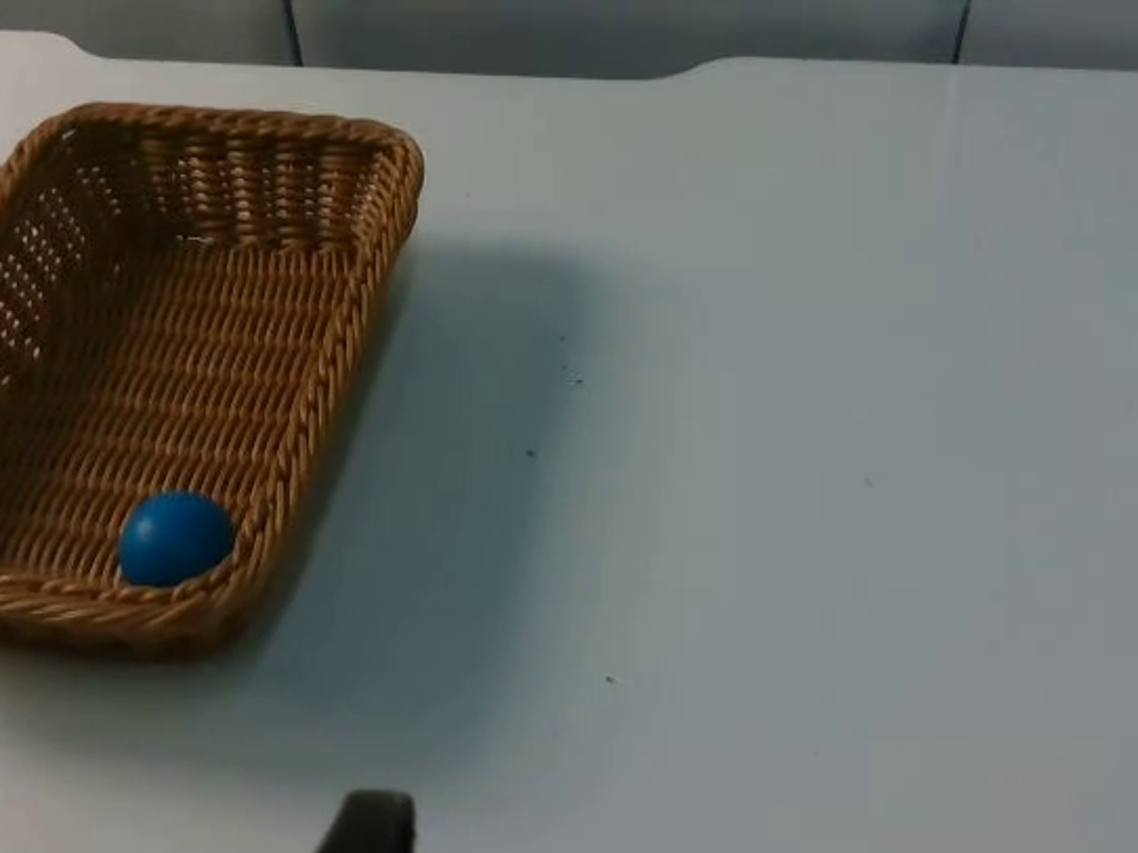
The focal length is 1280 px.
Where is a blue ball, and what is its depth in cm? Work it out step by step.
Position in the image: (175, 536)
Edge pixels: (116, 554), (231, 521)
Apparent size = √((231 − 116)² + (554 − 521)²) = 120 px
Physical size ≈ 4.2 cm
Distance from the camera = focal length × physical size / apparent size = 1280 × 4.2 / 120 = 44.8 cm
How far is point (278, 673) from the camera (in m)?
0.470
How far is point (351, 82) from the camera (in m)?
0.729
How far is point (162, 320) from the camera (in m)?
0.593
